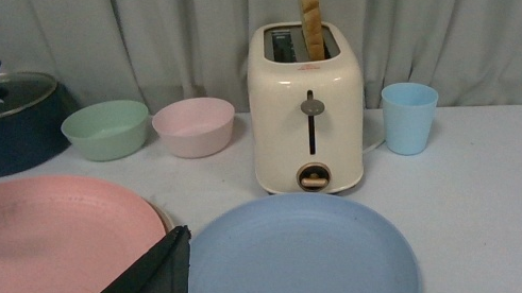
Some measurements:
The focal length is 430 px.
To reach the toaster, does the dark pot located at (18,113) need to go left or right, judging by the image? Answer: Right
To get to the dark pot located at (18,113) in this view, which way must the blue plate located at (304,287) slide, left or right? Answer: Left
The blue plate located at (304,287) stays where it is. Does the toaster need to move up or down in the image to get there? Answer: Down
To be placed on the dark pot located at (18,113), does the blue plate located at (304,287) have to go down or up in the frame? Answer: Up
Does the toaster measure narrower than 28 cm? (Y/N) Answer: Y
